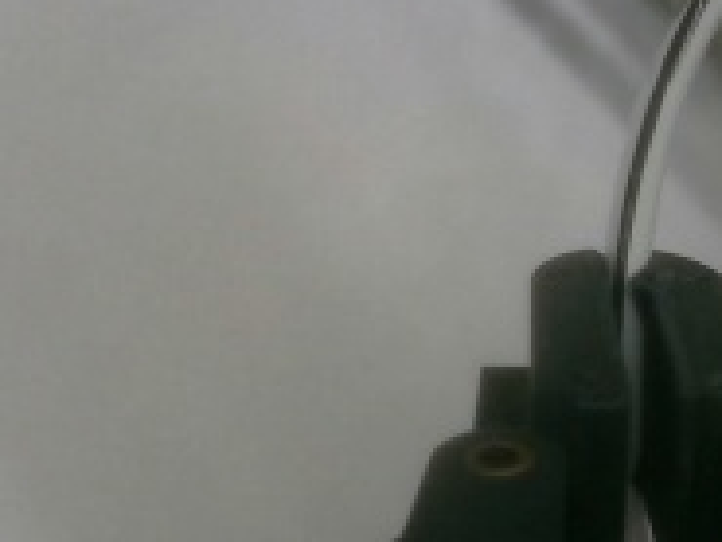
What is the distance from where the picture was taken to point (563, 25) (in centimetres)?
18.5

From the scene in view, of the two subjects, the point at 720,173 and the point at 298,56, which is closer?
the point at 720,173

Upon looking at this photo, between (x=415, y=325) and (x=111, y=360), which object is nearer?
(x=415, y=325)

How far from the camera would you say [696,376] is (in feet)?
0.241

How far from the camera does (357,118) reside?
0.196 meters

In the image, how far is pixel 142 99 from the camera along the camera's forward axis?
21.4 cm

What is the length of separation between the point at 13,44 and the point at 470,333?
0.135 meters

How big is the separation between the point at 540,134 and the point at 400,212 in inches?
1.38

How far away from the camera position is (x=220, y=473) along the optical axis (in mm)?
189

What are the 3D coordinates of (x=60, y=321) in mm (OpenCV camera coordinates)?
(-65, 11, 208)

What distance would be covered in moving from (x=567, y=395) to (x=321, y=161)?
131mm

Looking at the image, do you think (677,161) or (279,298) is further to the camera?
(279,298)

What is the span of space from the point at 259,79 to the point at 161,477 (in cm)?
9.1

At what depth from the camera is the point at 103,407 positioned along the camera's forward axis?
201 millimetres

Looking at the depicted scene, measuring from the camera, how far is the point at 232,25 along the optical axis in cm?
21.0

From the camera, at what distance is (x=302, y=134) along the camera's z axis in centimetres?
19.9

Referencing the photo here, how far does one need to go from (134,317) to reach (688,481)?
0.500 ft

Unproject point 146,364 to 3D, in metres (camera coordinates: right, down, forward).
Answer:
(-0.045, 0.020, 0.200)

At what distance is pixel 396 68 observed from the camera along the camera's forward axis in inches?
7.69

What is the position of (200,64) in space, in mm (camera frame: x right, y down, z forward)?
(-36, -49, 211)

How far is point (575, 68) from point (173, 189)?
95mm
